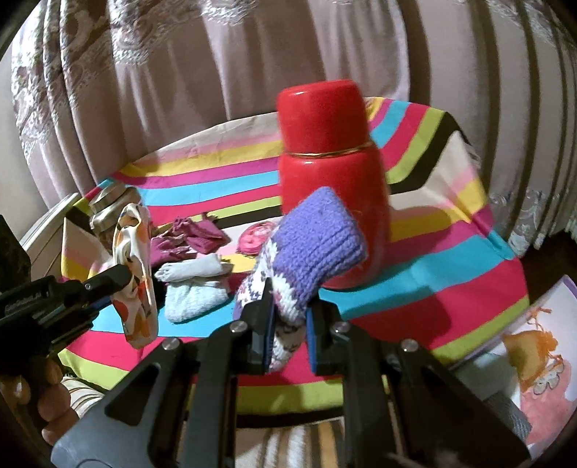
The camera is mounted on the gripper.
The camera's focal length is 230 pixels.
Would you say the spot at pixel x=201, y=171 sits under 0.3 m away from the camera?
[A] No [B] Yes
A

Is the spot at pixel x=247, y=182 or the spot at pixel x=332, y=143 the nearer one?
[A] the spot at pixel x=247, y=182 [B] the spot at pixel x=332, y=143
B

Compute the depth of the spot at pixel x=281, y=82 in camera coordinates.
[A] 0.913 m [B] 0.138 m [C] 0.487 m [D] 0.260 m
C

